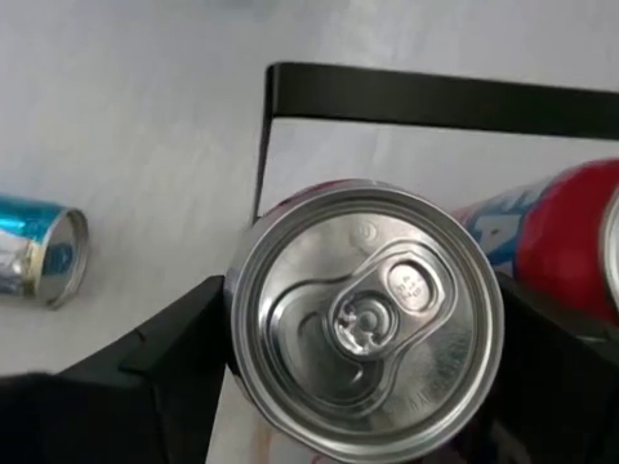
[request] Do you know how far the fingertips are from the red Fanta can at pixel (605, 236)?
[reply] The gap is 6.4 cm.
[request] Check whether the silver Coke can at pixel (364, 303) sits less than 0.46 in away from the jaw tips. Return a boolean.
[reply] false
